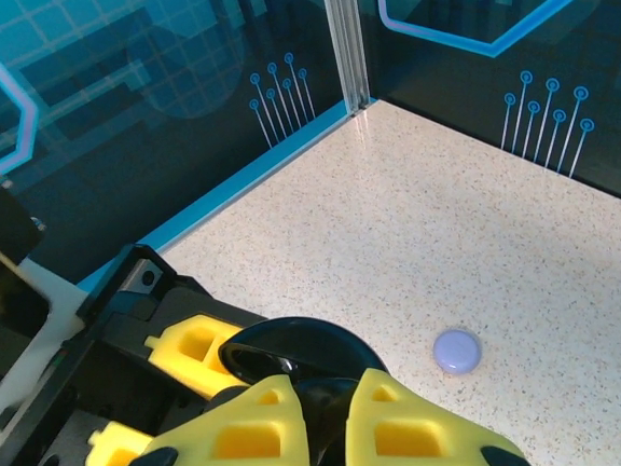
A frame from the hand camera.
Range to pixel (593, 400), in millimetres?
It's about 402 mm away.
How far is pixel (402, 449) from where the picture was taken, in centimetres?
Maybe 7.1 cm.
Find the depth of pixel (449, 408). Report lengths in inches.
Looks like 16.9 in.
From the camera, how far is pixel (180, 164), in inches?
I'd estimate 28.0 in.
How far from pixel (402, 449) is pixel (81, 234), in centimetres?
Straight line: 69.9 cm.
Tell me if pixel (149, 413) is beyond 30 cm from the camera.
No
